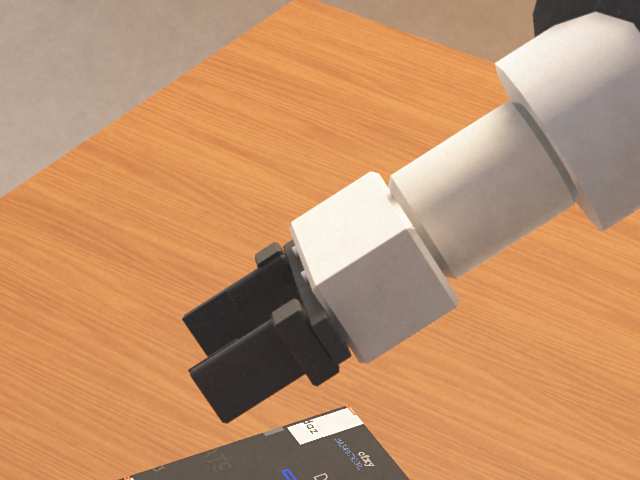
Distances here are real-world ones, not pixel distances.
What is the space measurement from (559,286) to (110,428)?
31.9 cm

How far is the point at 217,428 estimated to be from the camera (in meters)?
1.161

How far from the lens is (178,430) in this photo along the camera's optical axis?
3.801 ft

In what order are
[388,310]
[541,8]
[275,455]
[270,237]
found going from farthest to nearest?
[270,237]
[275,455]
[541,8]
[388,310]

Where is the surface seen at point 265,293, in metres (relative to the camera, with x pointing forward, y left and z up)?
(0.700, 0.019, -0.019)

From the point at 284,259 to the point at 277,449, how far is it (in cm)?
44.6

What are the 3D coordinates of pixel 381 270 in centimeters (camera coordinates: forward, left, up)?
(62.3, -2.0, -1.0)

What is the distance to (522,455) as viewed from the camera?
1150 mm

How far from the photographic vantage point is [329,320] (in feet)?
2.027

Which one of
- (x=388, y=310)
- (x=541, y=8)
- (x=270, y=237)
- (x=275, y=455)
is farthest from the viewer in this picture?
(x=270, y=237)

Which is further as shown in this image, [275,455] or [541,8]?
[275,455]

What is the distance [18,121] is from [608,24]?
2197 mm

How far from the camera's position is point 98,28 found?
299.7 cm

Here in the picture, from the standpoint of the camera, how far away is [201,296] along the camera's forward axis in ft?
4.154

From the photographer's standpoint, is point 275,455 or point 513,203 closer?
point 513,203

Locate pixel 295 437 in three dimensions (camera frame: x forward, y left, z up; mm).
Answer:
(1138, 14, -115)

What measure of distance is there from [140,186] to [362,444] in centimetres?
31.7

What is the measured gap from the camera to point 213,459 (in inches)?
44.12

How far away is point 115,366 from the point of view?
3.955ft

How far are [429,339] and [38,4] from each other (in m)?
1.934

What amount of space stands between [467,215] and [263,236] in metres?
0.682

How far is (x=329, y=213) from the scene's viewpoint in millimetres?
688
